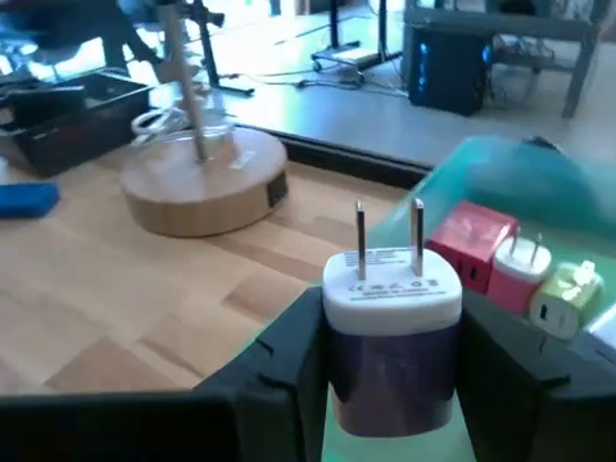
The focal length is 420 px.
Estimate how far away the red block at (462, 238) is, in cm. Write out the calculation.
Real span ≈ 3.9 cm
Endpoints: (439, 227), (492, 254)
Span in pixels = √((492 − 439)² + (254 − 227)²) = 59 px
Depth = focal length × real span ÷ span in pixels = 420 × 3.9 ÷ 59 = 27.8 cm
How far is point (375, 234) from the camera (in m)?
0.233
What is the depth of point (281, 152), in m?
0.366
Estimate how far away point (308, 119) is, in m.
2.716
